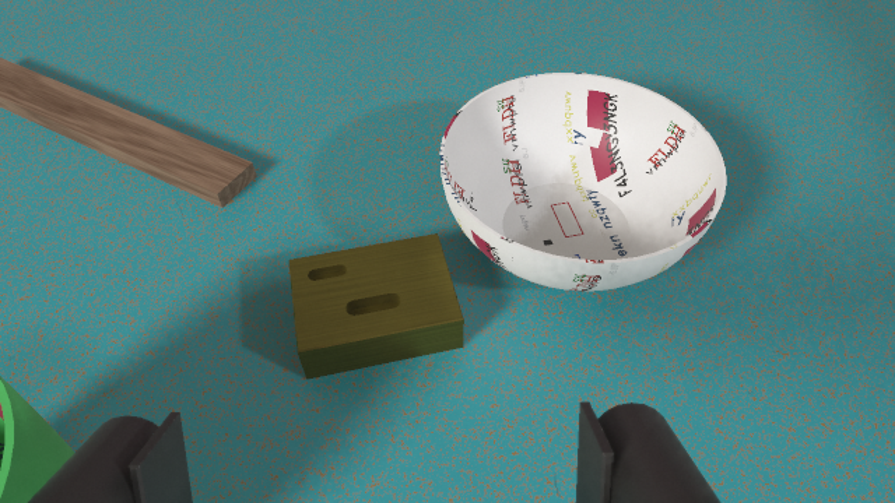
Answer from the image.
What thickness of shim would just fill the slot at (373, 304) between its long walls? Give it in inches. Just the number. 0.3
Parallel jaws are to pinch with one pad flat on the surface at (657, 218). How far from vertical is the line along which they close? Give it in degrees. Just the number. 42
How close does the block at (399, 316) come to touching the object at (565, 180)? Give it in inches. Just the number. 0.4
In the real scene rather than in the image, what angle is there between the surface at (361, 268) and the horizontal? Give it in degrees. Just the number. 0
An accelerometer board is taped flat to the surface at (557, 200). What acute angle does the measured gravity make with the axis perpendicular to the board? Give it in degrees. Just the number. 0
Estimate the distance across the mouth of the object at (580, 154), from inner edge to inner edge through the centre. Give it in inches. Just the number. 4.4
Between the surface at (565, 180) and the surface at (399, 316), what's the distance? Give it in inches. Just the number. 4.8
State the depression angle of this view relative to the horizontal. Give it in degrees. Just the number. 50
